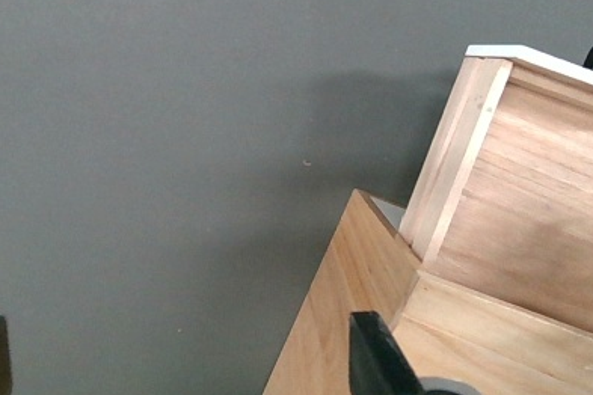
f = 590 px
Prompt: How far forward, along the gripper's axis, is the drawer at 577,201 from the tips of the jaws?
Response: 12.0in

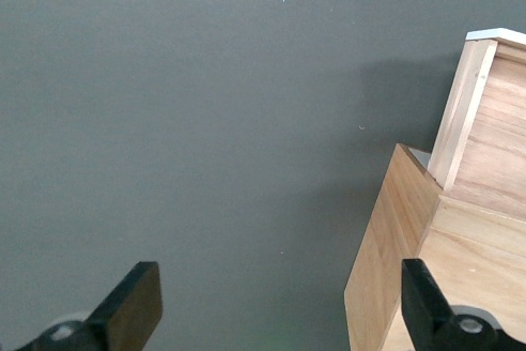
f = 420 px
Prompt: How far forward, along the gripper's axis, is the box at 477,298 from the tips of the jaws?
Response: 9.5in

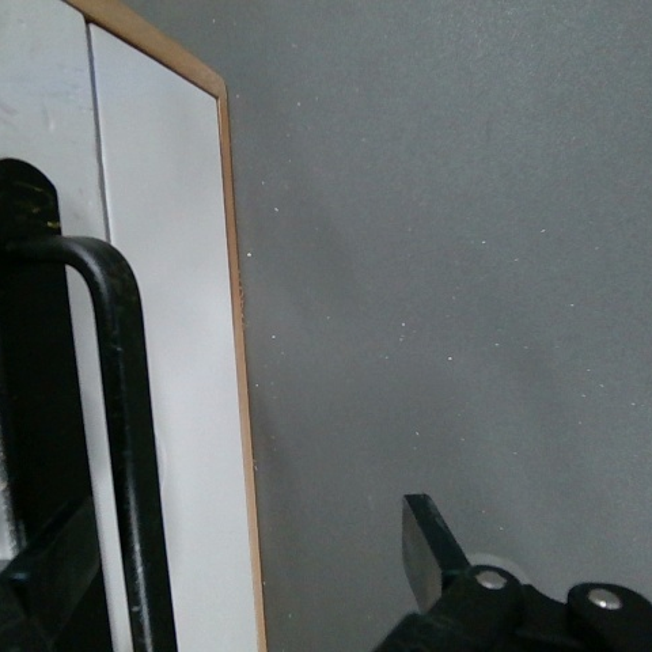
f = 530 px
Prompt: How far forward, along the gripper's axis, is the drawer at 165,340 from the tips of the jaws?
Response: 2.3in

